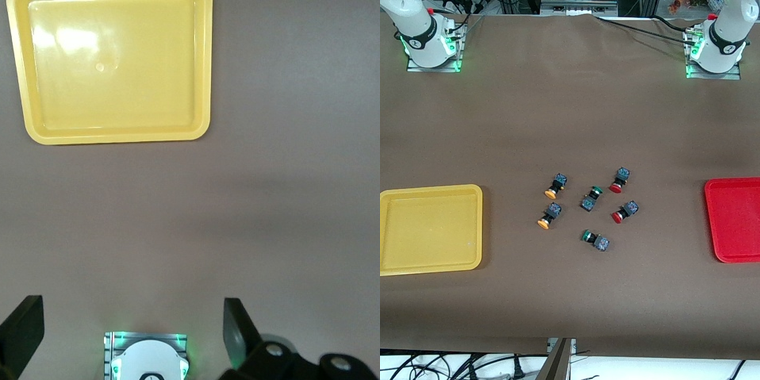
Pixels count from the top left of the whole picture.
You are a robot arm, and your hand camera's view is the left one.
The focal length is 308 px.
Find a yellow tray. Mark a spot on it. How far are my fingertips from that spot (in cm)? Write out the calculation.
Where the fingertips would meet: pixel (136, 303), depth ≈ 16.4 cm
Yellow tray: pixel (116, 71), depth ≈ 55.0 cm
Ahead = object depth - fingertip depth = 55.0 - 16.4 = 38.6 cm
Right of the fingertips ≈ -6.2 cm
Down from the fingertips ≈ -27.5 cm
Straight-line distance = sqrt(ahead^2 + right^2 + down^2) = sqrt(38.6^2 + (-6.2)^2 + (-27.5)^2) = 47.8 cm
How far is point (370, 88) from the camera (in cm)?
56.7
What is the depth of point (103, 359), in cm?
75.1
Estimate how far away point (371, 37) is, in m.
0.541
